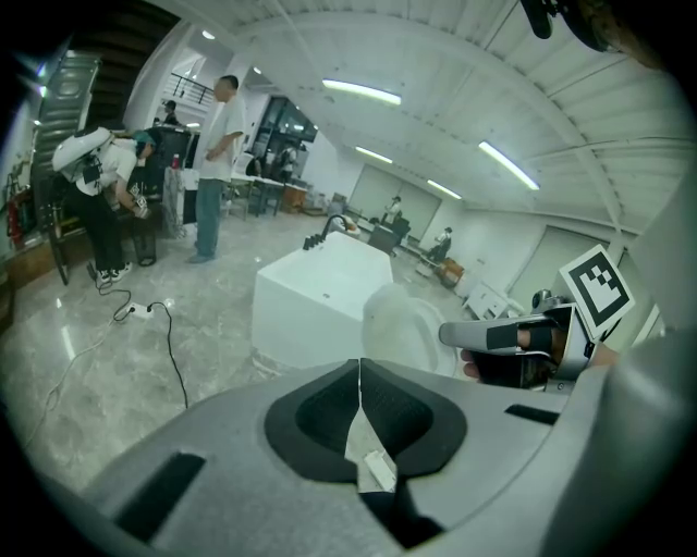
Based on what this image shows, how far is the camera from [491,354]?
0.12 metres

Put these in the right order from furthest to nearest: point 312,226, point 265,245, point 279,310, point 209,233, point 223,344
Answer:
point 312,226 > point 265,245 > point 209,233 > point 223,344 > point 279,310

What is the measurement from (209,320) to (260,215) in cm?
299.2

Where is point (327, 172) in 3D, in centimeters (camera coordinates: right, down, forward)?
(-90.7, -378.2, 513.6)

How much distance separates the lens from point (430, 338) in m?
0.18

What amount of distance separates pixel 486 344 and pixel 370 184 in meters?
5.99

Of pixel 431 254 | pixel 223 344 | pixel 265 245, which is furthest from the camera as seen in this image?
pixel 431 254

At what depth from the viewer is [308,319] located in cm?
76.4

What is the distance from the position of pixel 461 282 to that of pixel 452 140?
348.8cm

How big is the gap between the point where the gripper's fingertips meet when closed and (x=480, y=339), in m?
0.12

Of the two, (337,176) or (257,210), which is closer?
(257,210)

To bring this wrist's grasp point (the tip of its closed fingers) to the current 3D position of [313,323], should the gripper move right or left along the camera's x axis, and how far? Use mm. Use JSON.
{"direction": "left", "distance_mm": 201}

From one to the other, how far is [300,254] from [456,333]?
3.407ft

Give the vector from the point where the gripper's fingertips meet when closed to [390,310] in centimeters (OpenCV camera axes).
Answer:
(3.7, -1.6, 8.6)

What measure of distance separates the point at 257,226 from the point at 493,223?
5.91 m

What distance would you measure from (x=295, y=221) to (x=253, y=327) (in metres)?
3.47

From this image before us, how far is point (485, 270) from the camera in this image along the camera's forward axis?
357.3 cm

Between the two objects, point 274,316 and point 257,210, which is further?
point 257,210

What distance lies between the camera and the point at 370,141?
3985 mm

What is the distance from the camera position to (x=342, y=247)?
1534mm

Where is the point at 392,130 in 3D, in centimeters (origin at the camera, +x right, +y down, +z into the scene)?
(90.1, -345.4, 295.3)

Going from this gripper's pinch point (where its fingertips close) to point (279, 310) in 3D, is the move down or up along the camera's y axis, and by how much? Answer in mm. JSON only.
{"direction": "down", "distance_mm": 98}

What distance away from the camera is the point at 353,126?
3439 millimetres

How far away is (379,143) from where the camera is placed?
12.648ft

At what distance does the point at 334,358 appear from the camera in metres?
0.85

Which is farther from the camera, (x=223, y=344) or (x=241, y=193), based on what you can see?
(x=241, y=193)

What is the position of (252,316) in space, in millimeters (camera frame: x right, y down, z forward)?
(-779, 277, 1144)
